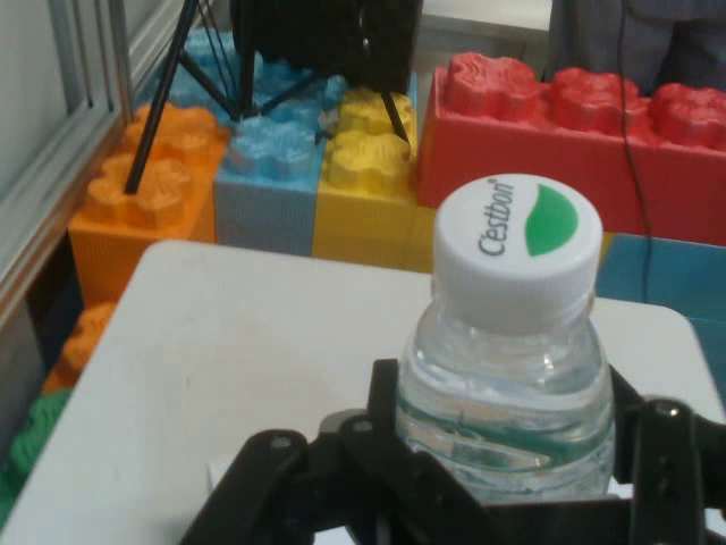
Input: Camera-wise, pixel (425, 265) or pixel (389, 342), which is closer?
Output: Pixel (389, 342)
Input: Tell me how far into the scene pixel (194, 126) sits, measured from the camera.
Output: About 40.3 in
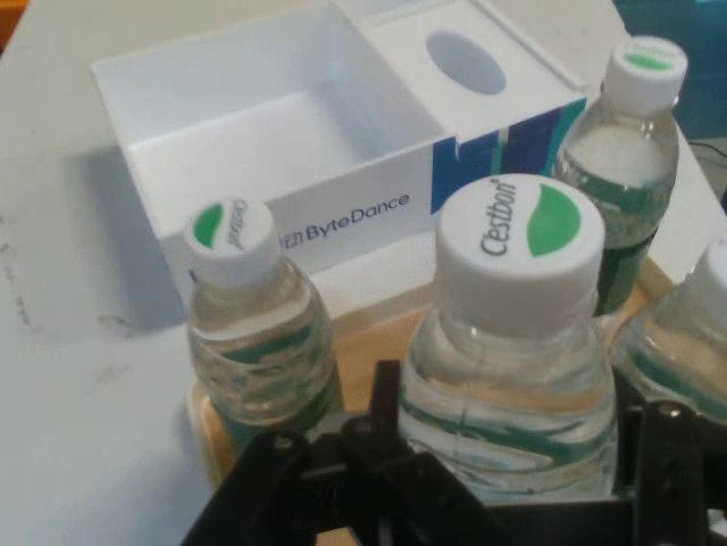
Input: Tell me how far into the scene pixel (481, 69) sits, measured from the camera.
Output: About 20.3 in
